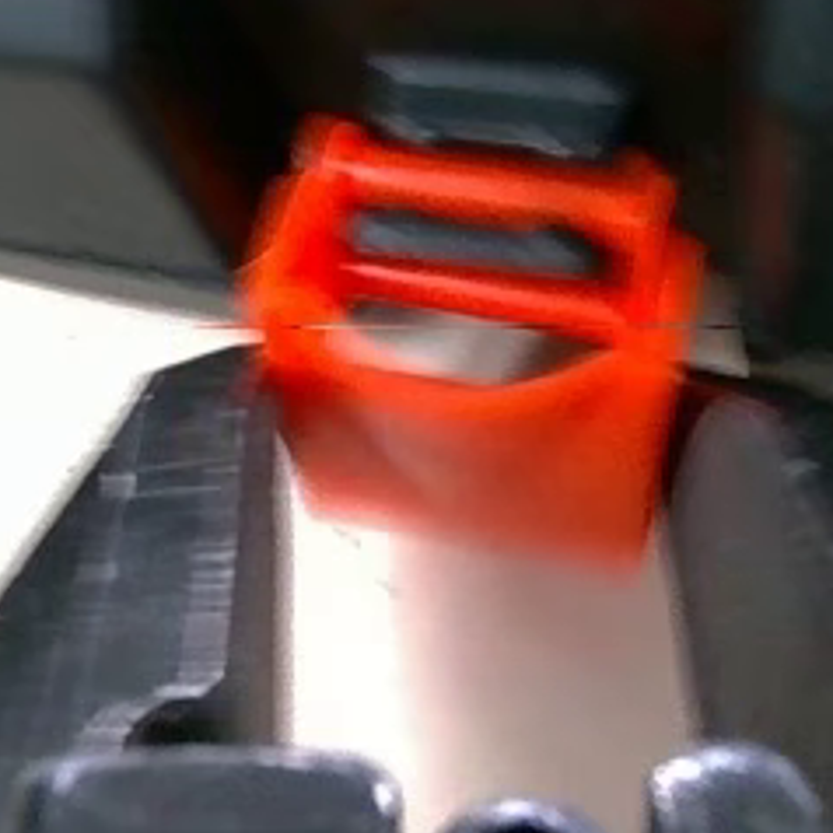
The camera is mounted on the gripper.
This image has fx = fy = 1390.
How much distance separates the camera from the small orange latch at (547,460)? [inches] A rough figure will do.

3 inches

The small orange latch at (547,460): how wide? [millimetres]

26 millimetres

